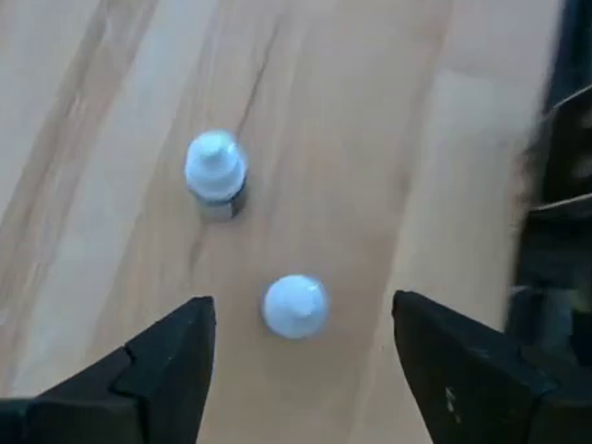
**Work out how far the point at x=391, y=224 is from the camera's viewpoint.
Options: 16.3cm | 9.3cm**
16.3cm

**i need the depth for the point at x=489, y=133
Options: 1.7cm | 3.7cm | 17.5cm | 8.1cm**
17.5cm

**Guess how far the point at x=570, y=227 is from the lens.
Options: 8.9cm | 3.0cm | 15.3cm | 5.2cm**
15.3cm

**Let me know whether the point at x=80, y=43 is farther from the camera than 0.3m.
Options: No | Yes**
No

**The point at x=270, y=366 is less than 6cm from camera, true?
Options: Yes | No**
No

